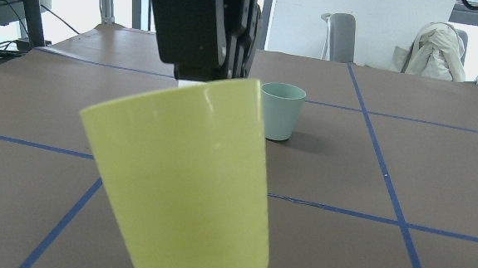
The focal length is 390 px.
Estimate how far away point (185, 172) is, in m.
0.140
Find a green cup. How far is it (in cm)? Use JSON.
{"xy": [179, 153], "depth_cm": 13.7}
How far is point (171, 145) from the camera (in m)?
0.136
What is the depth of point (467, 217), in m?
0.542
